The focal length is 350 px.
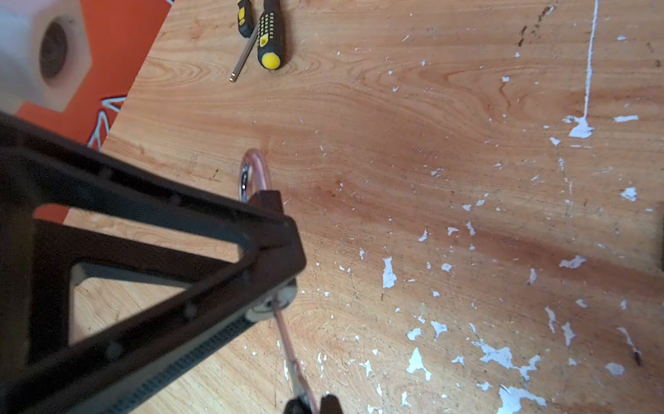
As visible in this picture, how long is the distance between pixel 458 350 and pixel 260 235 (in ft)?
0.537

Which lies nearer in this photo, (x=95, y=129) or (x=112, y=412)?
(x=112, y=412)

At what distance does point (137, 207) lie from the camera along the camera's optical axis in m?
0.076

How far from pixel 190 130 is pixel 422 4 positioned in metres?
0.277

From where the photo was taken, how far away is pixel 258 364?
25.9 cm

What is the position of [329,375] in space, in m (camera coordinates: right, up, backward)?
(-0.002, -0.108, -0.232)

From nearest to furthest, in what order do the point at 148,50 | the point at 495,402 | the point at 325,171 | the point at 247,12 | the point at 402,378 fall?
the point at 495,402 < the point at 402,378 < the point at 325,171 < the point at 247,12 < the point at 148,50

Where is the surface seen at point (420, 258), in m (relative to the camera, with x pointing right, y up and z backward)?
(0.057, -0.033, -0.232)

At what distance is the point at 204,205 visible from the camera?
8.5cm

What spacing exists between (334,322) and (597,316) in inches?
5.84

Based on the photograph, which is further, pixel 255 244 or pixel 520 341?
pixel 520 341

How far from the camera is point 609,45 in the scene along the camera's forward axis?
226 millimetres

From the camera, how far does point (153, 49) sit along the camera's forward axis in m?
0.524

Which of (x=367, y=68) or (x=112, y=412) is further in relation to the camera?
(x=367, y=68)

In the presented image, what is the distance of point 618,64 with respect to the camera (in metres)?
0.220

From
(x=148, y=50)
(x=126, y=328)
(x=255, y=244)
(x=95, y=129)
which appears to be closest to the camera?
(x=126, y=328)

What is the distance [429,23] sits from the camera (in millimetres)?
296

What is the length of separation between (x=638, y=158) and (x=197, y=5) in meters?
0.539

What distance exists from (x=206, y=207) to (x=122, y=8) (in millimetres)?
619

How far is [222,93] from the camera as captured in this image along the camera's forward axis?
0.401m

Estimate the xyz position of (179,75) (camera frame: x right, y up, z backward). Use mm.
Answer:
(-208, 166, -462)

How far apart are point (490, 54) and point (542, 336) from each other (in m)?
0.183

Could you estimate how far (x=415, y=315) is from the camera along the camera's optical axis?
0.220m
